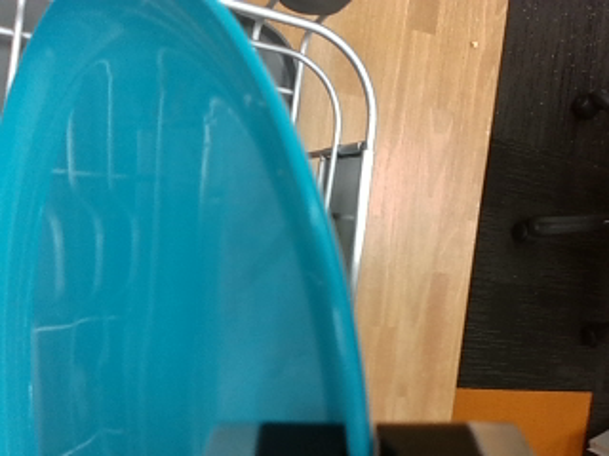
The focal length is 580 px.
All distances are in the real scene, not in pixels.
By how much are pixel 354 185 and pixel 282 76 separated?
0.105 m

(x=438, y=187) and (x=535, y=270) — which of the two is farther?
(x=535, y=270)

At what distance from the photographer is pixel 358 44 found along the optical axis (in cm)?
42.7

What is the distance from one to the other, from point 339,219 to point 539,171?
1254mm

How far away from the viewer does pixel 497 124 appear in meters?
1.391

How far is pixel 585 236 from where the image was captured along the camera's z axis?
152.2 cm

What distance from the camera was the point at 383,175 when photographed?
442mm

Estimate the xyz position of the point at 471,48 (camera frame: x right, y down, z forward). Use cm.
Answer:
(12.5, -14.3, 46.7)

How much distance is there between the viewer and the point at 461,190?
1.547 feet

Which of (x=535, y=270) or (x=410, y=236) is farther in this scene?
(x=535, y=270)

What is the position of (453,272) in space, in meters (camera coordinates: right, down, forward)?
(0.113, 0.037, 0.473)

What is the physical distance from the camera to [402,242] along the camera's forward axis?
0.452 m

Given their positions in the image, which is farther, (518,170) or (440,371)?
(518,170)

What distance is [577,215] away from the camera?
151.0cm

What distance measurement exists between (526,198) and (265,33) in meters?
1.206

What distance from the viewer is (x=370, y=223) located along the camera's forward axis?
0.440 metres

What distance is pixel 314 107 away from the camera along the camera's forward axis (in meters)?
0.419

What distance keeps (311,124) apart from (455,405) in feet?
3.782

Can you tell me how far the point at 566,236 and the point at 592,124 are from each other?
0.981 feet

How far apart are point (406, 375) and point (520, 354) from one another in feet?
3.670

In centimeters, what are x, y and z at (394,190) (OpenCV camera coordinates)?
(6.2, -2.8, 44.7)
